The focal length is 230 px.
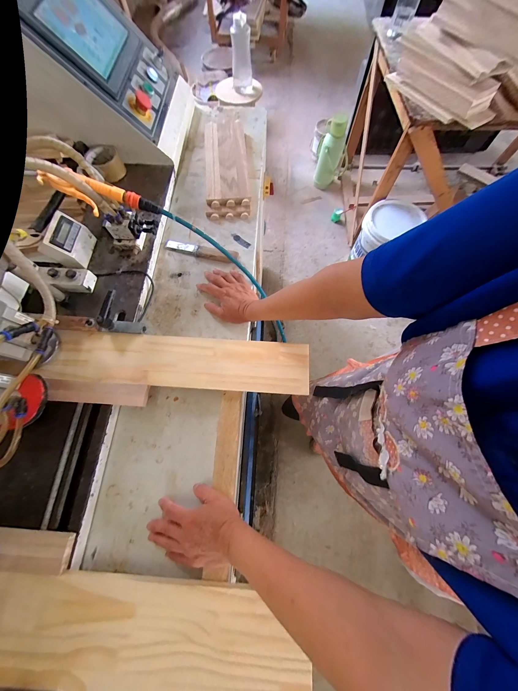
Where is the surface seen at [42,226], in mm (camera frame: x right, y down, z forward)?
(-437, -241, 460)

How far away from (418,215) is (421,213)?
35 millimetres

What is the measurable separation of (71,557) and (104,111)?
2.940 ft

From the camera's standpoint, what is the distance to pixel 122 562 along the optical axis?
378mm

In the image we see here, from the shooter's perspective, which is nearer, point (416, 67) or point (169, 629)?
point (169, 629)

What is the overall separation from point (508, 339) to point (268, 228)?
5.694ft

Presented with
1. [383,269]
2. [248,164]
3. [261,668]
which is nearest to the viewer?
[383,269]

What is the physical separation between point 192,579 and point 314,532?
0.905 m

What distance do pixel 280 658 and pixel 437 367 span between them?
1.459 ft

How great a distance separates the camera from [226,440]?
0.410m

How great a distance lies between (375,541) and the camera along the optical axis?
100.5cm

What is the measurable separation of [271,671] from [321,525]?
86.7 centimetres

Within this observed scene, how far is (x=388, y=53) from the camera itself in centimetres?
111.1

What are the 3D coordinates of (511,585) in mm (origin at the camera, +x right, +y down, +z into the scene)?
(166, 158, 150)

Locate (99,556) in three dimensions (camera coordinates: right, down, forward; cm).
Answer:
(-26.8, 35.4, 38.3)

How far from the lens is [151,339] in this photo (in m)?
0.460

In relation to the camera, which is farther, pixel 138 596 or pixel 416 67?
pixel 416 67

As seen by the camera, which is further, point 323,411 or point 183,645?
point 323,411

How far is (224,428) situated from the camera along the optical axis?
1.369 ft

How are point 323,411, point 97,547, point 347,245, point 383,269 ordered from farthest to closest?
1. point 347,245
2. point 323,411
3. point 97,547
4. point 383,269

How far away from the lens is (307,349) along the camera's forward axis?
1.491 feet

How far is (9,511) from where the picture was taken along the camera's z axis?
1.239 feet

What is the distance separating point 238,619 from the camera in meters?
0.326
